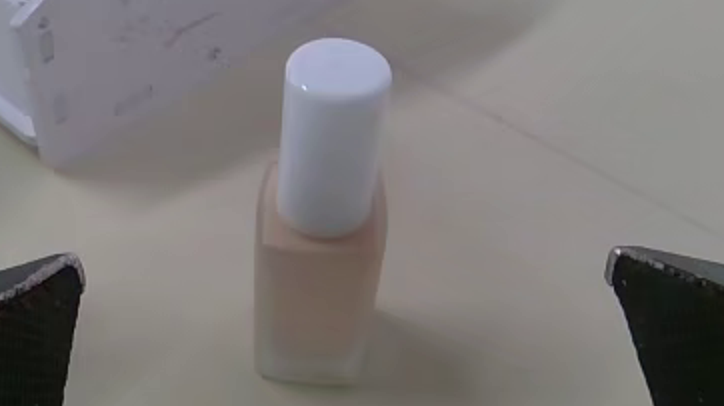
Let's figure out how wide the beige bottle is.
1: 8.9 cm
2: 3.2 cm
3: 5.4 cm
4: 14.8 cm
2

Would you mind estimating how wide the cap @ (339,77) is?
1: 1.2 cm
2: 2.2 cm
2

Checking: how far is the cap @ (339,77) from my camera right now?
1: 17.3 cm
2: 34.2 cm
1

